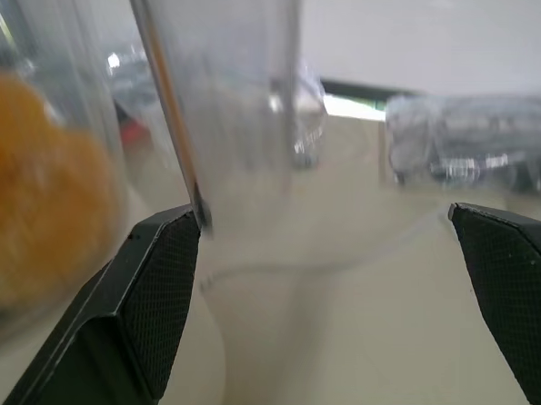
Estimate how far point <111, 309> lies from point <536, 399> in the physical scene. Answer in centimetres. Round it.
The distance is about 8 cm.
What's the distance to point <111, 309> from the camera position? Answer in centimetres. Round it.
Roughly 6 cm.
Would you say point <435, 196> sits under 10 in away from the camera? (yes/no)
No.
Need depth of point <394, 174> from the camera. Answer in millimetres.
370 mm from the camera.
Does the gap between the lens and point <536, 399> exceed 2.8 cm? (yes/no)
Yes.
